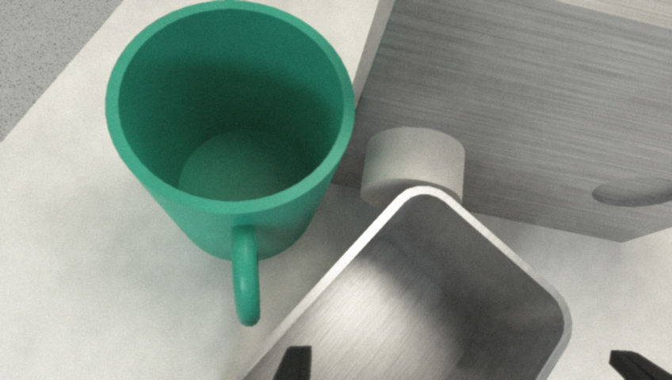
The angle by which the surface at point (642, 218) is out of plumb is 0 degrees.
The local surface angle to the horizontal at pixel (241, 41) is 88 degrees.
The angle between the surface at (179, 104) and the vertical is 2 degrees.
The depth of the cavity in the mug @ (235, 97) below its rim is 105 millimetres.
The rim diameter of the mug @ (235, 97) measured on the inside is 88 millimetres.
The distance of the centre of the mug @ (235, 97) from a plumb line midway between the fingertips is 117 millimetres.
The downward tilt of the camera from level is 68 degrees.
